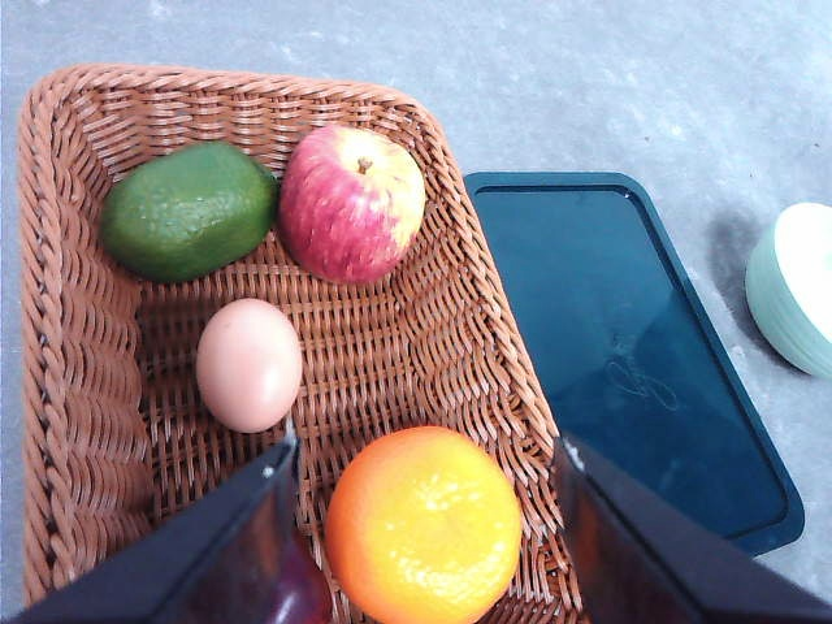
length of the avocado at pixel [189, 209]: 8.1cm
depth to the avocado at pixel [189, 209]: 25.5cm
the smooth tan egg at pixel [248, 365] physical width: 4.3cm
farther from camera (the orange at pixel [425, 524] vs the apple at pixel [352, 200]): the apple
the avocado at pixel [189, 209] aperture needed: 5.4cm
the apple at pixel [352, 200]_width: 6.8cm
